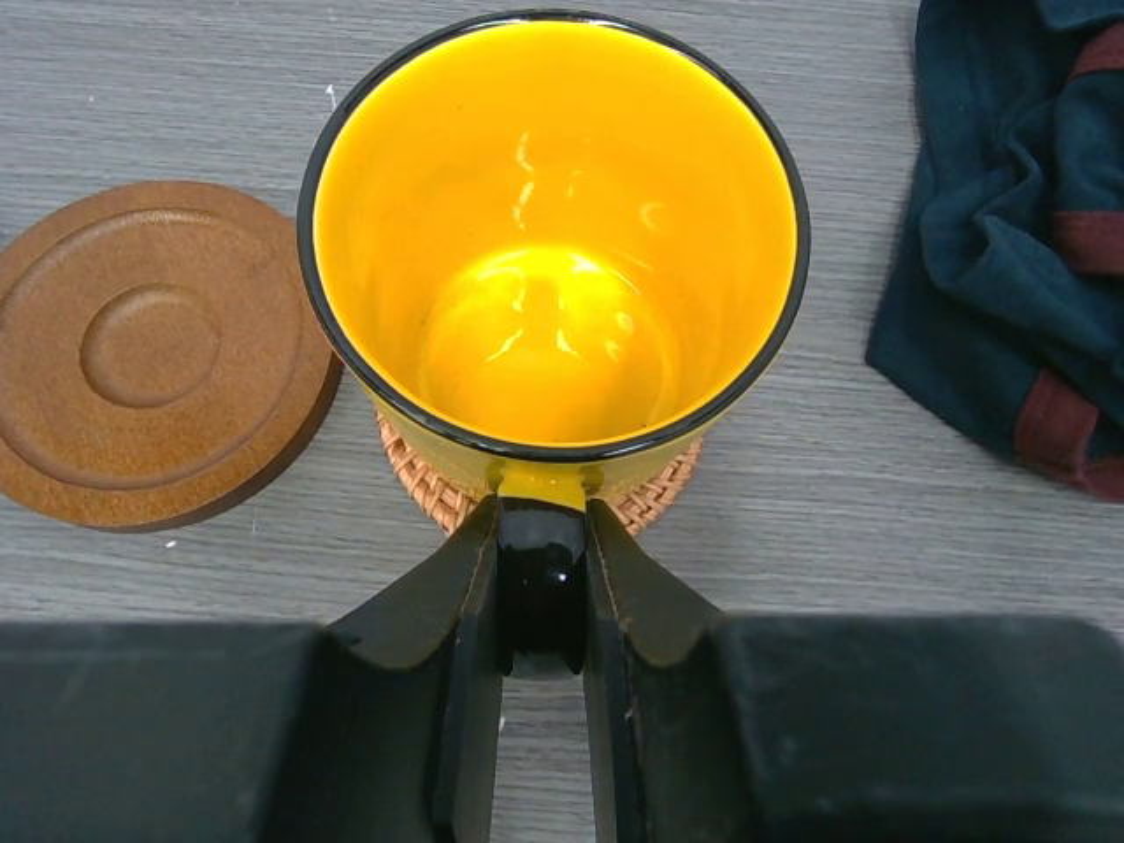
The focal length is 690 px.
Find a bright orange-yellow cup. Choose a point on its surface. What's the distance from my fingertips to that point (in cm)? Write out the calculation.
Where the fingertips would meet: at (542, 512), depth: about 14.9 cm
Bright orange-yellow cup: at (552, 218), depth: about 16.0 cm
Ahead = object depth - fingertip depth = 16.0 - 14.9 = 1.1 cm
Right of the fingertips: about 0.2 cm
Down from the fingertips: about -6.7 cm
Distance = sqrt(ahead^2 + right^2 + down^2) = sqrt(1.1^2 + 0.2^2 + (-6.7)^2) = 6.8 cm
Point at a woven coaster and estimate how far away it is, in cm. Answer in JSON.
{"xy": [443, 501], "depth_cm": 19.1}
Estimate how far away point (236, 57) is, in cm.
24.8
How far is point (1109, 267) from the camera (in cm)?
18.3
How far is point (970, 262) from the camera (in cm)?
18.8
